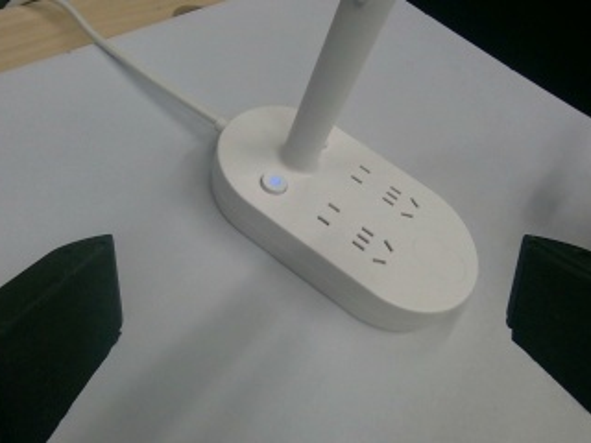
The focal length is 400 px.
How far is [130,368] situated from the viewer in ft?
0.611

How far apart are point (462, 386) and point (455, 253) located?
0.251 feet

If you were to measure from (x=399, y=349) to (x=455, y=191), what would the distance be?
153mm

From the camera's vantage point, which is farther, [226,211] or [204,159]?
[204,159]

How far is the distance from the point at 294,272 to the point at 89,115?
17.5 centimetres

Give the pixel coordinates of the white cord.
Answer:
(135, 63)

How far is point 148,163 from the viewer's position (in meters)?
0.256

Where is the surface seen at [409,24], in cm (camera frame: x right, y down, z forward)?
(13.2, -23.0, 47.2)

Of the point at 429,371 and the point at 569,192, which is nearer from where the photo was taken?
the point at 429,371

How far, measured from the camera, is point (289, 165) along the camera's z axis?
24.5 centimetres

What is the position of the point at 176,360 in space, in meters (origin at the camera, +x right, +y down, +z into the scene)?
(-0.059, 0.069, 0.195)

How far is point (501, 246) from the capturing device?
30.8cm

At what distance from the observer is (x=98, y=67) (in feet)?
0.958

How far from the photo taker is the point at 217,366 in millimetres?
199

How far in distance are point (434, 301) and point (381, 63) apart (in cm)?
27.4

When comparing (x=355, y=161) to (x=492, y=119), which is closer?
(x=355, y=161)

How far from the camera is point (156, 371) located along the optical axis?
0.620 feet

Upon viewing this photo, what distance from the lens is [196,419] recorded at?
183mm
